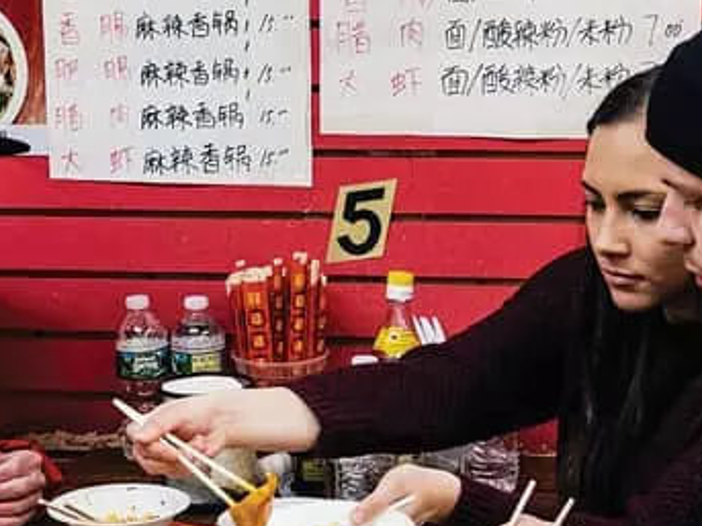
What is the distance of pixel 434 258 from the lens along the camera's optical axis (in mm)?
3043

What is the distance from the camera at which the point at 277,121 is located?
301cm

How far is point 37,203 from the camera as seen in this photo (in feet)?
10.2

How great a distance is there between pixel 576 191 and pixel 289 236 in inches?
25.1

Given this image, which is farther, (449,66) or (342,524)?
(449,66)

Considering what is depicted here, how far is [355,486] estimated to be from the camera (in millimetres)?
2561

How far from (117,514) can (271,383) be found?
0.56 meters

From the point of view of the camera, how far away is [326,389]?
245 cm

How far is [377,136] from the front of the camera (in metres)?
3.00

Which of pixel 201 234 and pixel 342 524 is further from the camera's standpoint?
pixel 201 234

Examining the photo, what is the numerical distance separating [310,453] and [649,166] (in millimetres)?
805

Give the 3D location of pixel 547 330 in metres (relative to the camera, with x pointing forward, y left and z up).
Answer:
(2.53, -0.36, -0.12)

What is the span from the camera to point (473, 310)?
10.0 feet

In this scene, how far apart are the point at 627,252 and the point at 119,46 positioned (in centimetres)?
138

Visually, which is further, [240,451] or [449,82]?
[449,82]

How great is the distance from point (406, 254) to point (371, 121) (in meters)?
0.30

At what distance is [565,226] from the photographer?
3.00 m

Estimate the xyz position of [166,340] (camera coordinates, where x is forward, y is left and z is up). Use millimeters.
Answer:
(2884, 390, -164)

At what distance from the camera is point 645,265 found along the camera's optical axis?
2.11 metres

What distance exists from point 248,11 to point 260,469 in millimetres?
1049

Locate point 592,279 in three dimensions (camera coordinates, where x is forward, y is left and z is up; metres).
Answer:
(2.37, -0.42, -0.03)

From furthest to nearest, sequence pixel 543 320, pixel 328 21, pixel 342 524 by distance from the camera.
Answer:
pixel 328 21 > pixel 543 320 > pixel 342 524

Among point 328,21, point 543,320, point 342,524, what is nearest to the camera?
point 342,524
